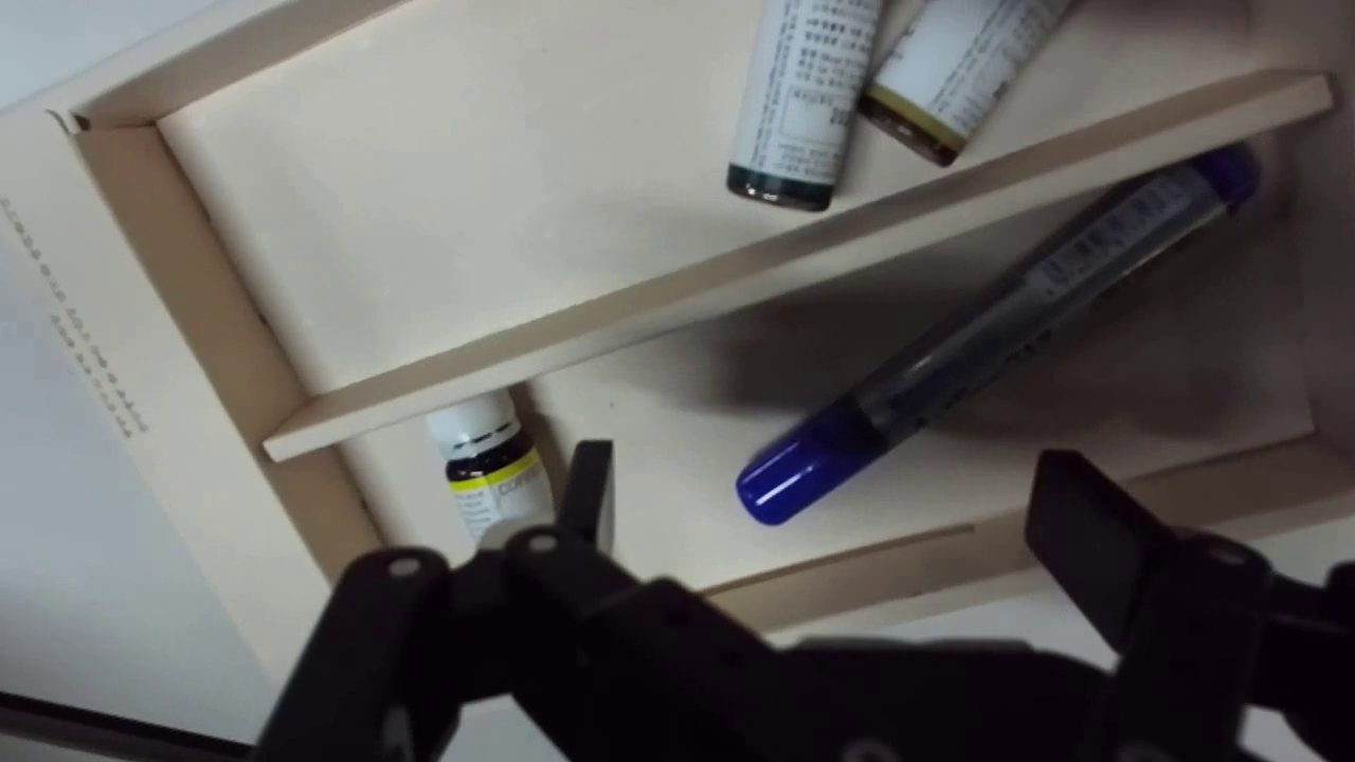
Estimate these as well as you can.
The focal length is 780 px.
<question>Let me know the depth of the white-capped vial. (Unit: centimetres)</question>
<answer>19 cm</answer>
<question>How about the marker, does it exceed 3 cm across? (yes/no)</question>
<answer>no</answer>
